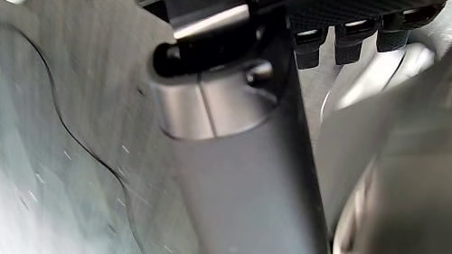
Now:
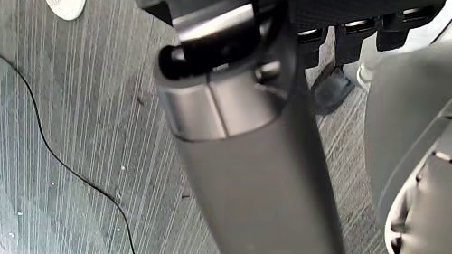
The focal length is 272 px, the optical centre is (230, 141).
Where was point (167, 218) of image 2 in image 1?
[162, 197]
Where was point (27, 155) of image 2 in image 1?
[45, 127]
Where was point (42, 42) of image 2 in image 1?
[58, 26]
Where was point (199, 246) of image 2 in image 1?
[187, 225]
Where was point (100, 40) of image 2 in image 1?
[107, 31]
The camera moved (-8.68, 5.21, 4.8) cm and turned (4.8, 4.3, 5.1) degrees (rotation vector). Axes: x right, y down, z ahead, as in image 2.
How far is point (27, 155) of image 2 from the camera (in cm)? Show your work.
Same point in image 1: (45, 127)
Lens distortion: small
Corrected for the turn = (45, 127) rotated by (-4.8, -4.3, -5.1) degrees = (14, 168)
Disparity in x = 14 - 27 = -13 px
Pixels from centre = 14 - 230 = -216 px
Depth = (focal length * move right - pixels from centre * move ahead) / disparity = (272 * (-8.68) - (-216) * 4.8) / (-13) = (-2360.96 - (-1036.8)) / (-13) = -1324.16 / (-13) = 101.9 cm
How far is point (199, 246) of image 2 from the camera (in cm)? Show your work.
Same point in image 1: (187, 225)
Lens distortion: small
Corrected for the turn = (187, 225) rotated by (-4.8, -4.3, -5.1) degrees = (173, 257)
Disparity in x = 173 - 199 = -26 px
Pixels from centre = 173 - 230 = -57 px
Depth = (focal length * move right - pixels from centre * move ahead) / disparity = (272 * (-8.68) - (-57) * 4.8) / (-26) = (-2360.96 - (-273.6)) / (-26) = -2087.36 / (-26) = 80.3 cm
